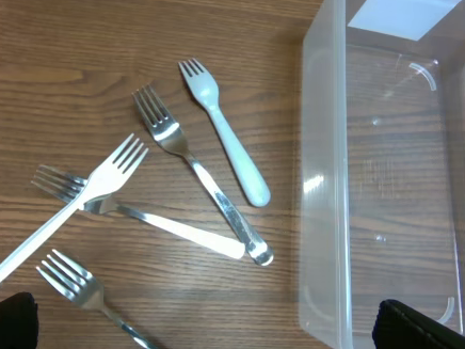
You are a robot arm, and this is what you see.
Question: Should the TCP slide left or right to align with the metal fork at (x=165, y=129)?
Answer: Left.

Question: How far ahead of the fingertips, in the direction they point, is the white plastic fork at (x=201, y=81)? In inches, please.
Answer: Approx. 10.5 in.

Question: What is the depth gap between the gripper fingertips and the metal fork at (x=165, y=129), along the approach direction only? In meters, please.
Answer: Approx. 0.235 m.

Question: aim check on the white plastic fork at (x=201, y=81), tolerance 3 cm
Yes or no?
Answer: Yes.

